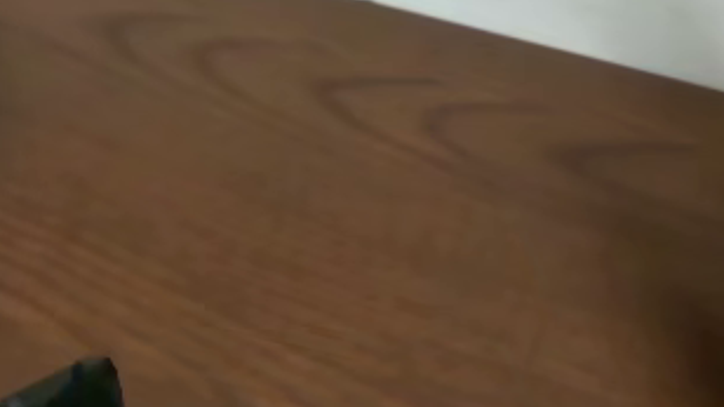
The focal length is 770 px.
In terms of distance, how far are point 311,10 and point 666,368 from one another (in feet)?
1.345

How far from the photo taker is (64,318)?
1.746 feet

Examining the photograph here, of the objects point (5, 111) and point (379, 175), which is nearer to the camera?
point (379, 175)

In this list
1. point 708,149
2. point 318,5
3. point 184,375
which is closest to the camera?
point 184,375

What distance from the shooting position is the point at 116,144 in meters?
0.606

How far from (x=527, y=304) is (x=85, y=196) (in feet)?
1.053

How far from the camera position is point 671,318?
481 mm

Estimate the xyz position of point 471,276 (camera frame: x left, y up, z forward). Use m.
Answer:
(-0.075, -0.049, 0.514)

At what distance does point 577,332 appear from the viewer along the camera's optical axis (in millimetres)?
483

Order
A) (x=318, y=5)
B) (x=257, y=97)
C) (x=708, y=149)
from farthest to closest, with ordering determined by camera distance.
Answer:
1. (x=318, y=5)
2. (x=257, y=97)
3. (x=708, y=149)

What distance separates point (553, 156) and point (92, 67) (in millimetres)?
376

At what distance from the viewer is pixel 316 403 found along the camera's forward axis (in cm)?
48.1

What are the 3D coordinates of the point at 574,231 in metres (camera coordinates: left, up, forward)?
(-0.150, -0.020, 0.523)

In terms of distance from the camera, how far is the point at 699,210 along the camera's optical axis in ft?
1.704

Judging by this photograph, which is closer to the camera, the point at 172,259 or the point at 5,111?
the point at 172,259

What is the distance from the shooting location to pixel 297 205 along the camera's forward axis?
0.560 metres

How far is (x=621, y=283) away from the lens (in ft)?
1.635

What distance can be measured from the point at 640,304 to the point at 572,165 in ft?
0.387

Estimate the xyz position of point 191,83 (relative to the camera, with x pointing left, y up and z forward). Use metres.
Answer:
(0.132, 0.096, 0.633)

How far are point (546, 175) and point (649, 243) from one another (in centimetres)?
9.0

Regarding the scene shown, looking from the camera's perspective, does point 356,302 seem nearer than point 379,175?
Yes

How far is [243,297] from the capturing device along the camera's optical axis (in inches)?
20.69

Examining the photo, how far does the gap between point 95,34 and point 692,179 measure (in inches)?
19.61
